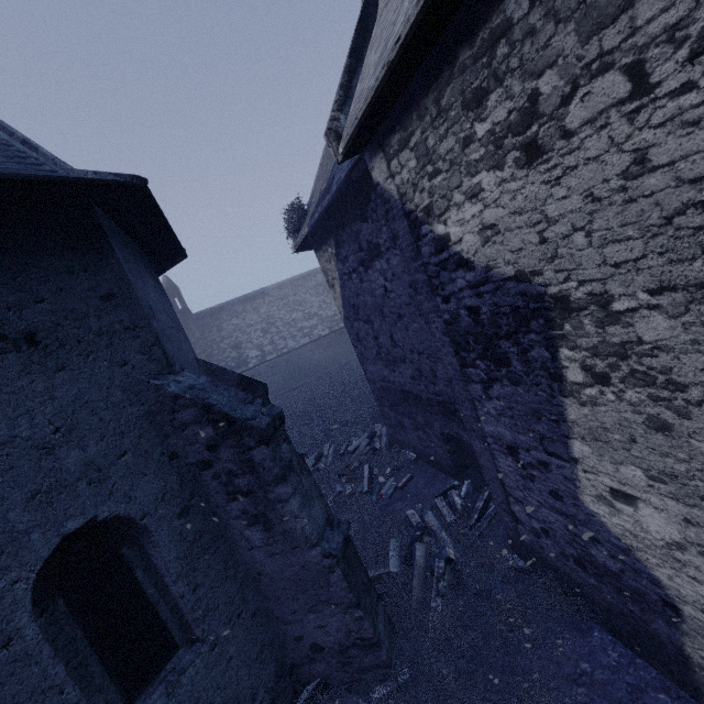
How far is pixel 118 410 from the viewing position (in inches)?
154

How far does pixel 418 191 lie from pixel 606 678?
19.8ft

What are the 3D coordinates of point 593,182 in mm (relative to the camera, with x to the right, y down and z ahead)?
(1679, -1182, 2447)

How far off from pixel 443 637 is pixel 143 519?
4237 mm

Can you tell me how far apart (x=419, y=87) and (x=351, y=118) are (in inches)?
43.7

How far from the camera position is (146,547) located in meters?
3.92

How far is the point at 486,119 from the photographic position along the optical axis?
298 centimetres

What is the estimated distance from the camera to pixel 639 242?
7.71ft

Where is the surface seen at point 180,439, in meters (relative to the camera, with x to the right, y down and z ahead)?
(-2.06, 1.05, 4.25)

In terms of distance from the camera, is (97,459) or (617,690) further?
(617,690)

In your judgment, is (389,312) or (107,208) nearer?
(107,208)

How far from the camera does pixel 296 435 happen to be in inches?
648

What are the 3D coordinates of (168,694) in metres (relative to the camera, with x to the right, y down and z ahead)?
(-1.90, 3.55, 3.65)

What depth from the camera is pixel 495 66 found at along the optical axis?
2.72m

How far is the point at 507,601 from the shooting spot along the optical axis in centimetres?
490

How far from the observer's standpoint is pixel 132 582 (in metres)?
3.74

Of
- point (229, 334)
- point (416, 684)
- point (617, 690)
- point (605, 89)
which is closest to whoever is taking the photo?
point (605, 89)

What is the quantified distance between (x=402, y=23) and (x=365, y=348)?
25.5 ft

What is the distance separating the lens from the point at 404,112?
3.84m

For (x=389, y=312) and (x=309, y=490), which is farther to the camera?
(x=389, y=312)

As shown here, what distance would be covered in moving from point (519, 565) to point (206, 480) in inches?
192

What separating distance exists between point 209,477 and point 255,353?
1020 inches

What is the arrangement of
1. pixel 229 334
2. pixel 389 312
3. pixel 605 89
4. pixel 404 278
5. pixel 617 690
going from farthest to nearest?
pixel 229 334 > pixel 389 312 > pixel 404 278 > pixel 617 690 > pixel 605 89
